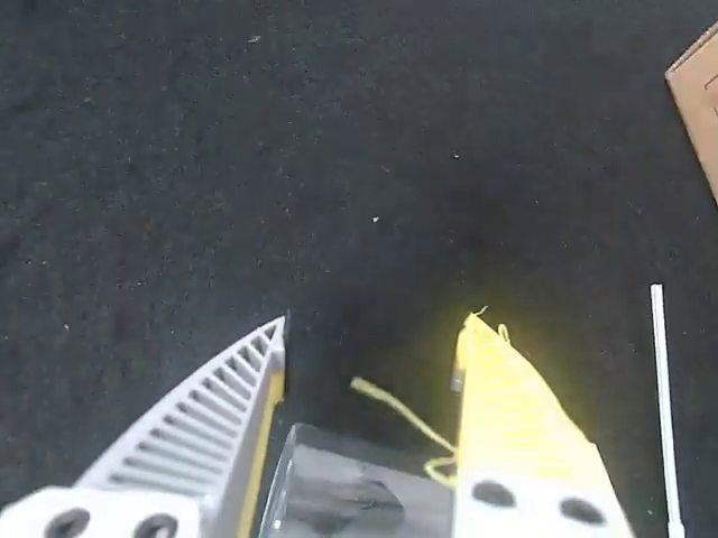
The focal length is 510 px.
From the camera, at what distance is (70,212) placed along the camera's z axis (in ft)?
0.638

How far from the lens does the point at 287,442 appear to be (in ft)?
0.570

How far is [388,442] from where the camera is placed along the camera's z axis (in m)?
0.179

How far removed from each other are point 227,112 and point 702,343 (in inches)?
8.61

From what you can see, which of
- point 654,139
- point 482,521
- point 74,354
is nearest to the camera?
point 482,521

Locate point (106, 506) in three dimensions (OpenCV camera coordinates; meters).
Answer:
(-0.034, 0.034, 0.073)

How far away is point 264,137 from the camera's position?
0.216m

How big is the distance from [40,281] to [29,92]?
3.29 inches

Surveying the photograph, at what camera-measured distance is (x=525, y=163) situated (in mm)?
228

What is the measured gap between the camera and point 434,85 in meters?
0.238

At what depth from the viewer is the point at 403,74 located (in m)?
0.237

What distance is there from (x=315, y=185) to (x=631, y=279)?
0.450 feet

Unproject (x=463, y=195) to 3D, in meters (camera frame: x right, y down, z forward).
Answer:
(0.051, -0.030, 0.219)

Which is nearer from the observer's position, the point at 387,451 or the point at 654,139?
the point at 387,451

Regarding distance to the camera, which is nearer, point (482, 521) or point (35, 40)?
point (482, 521)

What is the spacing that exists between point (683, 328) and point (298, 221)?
163 mm

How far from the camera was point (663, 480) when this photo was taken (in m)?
0.185
